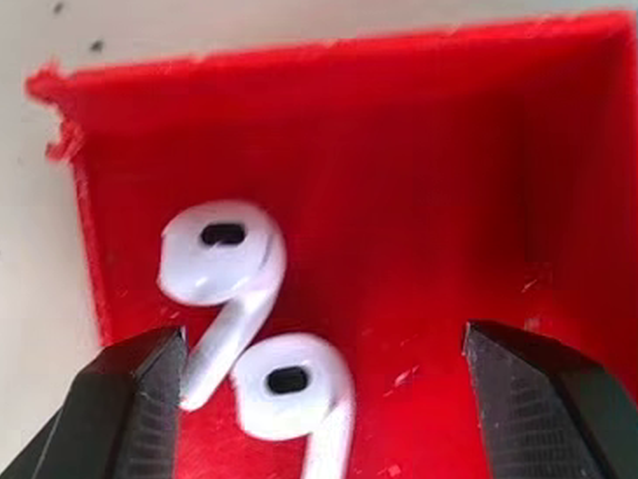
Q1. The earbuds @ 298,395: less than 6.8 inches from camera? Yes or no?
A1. yes

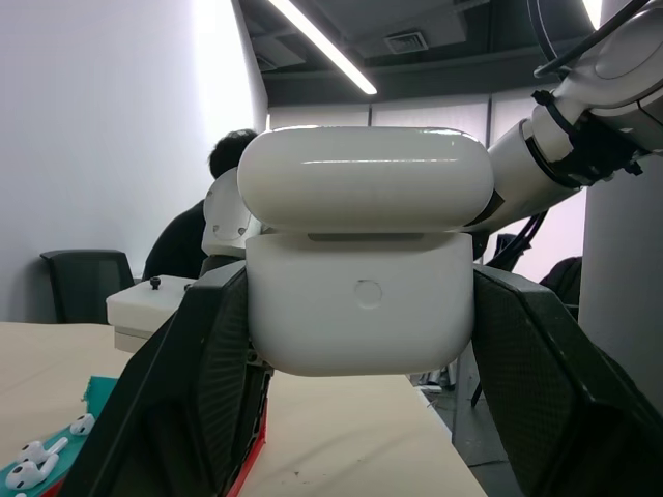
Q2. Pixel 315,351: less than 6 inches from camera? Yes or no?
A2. yes

